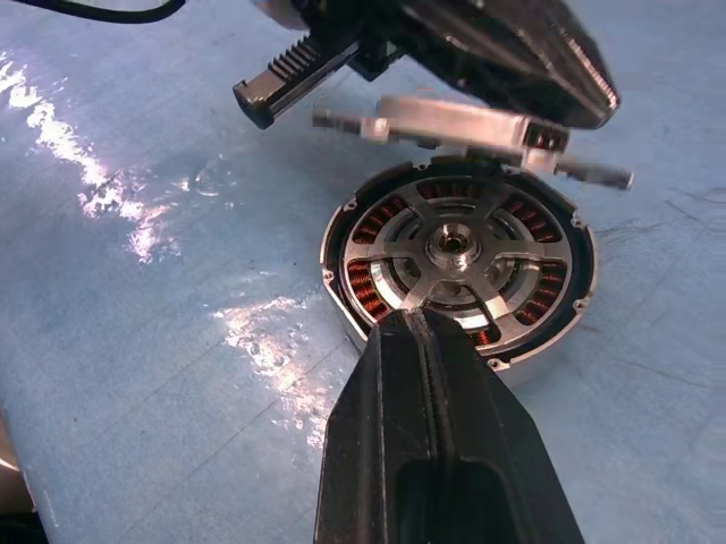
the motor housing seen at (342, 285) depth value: 0.162m
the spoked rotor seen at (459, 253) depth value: 0.163m
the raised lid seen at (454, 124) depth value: 0.120m
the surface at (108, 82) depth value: 0.302m
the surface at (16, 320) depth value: 0.201m
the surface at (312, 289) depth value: 0.195m
